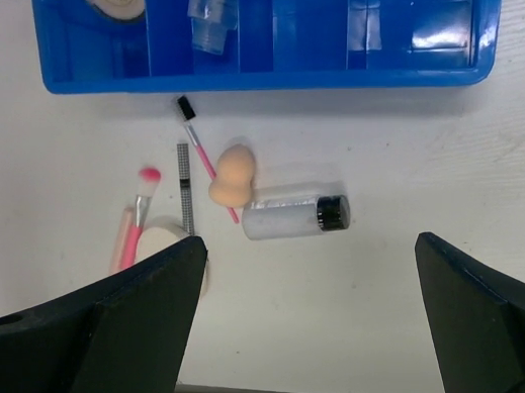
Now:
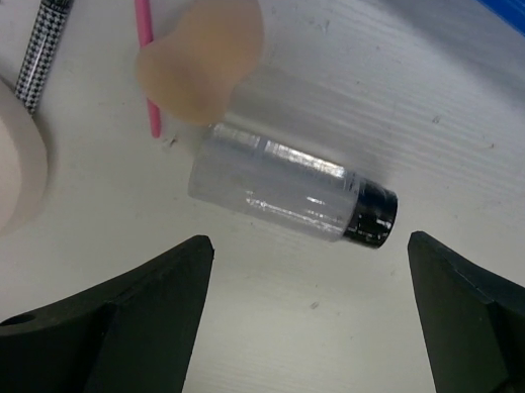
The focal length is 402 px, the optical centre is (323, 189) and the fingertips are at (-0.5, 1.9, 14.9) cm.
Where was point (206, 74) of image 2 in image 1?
[229, 182]
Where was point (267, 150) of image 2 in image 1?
[268, 206]
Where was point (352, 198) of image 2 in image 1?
[313, 207]
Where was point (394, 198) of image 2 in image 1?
[338, 197]
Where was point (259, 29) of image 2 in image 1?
[248, 154]
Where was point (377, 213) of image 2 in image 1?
[329, 208]
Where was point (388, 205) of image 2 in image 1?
[334, 202]
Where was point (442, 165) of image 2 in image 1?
[368, 168]
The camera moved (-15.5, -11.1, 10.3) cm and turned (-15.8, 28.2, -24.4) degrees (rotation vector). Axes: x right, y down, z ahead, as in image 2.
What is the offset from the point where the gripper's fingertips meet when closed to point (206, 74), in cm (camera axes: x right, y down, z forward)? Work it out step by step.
In image 1: (229, 182)
Lens distortion: small
Corrected for the turn = (229, 182) rotated by (15.8, -28.2, 24.4) degrees = (5, -58)
Disparity in x = 5 - 206 = -201 px
Pixels from centre = 5 - 323 = -318 px
Depth = (focal length * move right - pixels from centre * move ahead) / disparity = (402 * (-15.5) - (-318) * 10.3) / (-201) = (-6231 - (-3275.4)) / (-201) = -2955.6 / (-201) = 14.7 cm
Right of the camera = (x - centre x) * depth / focal length = (206 - 323) * 14.7 / 402 = -4.3 cm
Down from the camera = (y - centre y) * depth / focal length = (74 - 189) * 14.7 / 402 = -4.2 cm
From the fingertips = (right, down, depth) - fingertips = (-4.3, -4.2, 14.7) - (-0.5, 1.9, 14.9) = (-3.8, -6.1, -0.2) cm
Between the fingers? no
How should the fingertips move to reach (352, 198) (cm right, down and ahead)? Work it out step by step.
In image 1: (313, 207)
Lens distortion: small
Corrected for the turn = (313, 207) rotated by (15.8, -28.2, 24.4) degrees = (115, 35)
Disparity in x = 115 - 352 = -237 px
Pixels from centre = 115 - 323 = -208 px
Depth = (focal length * move right - pixels from centre * move ahead) / disparity = (402 * (-15.5) - (-208) * 10.3) / (-237) = (-6231 - (-2142.4)) / (-237) = -4088.6 / (-237) = 17.3 cm
Right of the camera = (x - centre x) * depth / focal length = (352 - 323) * 17.3 / 402 = 1.2 cm
Down from the camera = (y - centre y) * depth / focal length = (198 - 189) * 17.3 / 402 = 0.4 cm
From the fingertips = (right, down, depth) - fingertips = (1.2, 0.4, 17.3) - (-0.5, 1.9, 14.9) = (1.7, -1.5, 2.4) cm
Between the fingers? no
